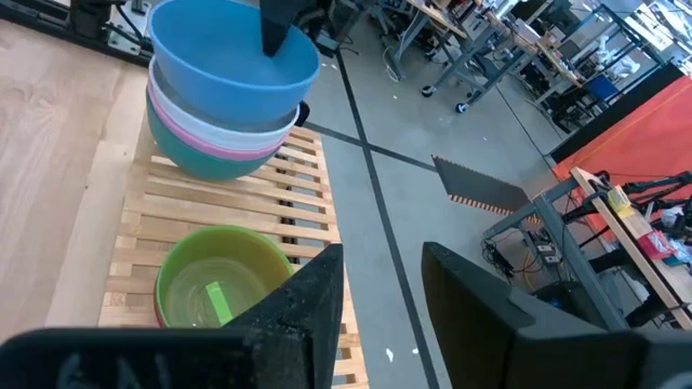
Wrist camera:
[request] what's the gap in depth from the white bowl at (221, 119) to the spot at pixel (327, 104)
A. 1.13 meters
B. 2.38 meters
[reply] B
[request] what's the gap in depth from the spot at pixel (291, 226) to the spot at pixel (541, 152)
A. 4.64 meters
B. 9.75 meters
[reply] A
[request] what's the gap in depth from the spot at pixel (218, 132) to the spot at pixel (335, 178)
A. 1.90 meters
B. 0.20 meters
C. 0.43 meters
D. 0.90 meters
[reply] A
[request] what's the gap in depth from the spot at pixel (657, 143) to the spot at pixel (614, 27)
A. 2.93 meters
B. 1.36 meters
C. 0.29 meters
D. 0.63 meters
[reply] B
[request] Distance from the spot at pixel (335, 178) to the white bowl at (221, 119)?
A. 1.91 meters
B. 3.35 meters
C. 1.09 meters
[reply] A
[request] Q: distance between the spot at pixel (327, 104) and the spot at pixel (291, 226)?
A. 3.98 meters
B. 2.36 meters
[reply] B
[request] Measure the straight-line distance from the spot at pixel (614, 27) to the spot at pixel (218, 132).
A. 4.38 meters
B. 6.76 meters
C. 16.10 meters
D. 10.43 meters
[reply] B
